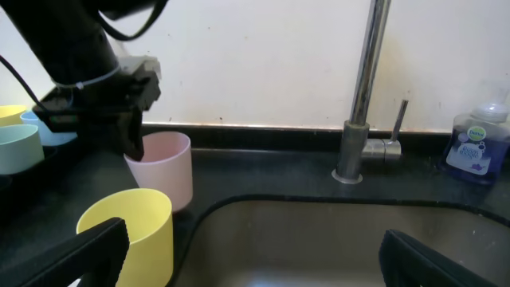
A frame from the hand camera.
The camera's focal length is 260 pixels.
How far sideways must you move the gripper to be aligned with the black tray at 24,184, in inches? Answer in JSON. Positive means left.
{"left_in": 12.5}
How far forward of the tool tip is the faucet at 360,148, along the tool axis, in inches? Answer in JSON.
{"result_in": 10.7}
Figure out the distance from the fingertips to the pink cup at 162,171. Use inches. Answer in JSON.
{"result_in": 8.4}
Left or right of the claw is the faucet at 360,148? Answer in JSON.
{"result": "right"}
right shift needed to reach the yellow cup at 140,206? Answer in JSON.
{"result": false}
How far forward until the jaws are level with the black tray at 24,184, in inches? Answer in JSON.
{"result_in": 8.3}
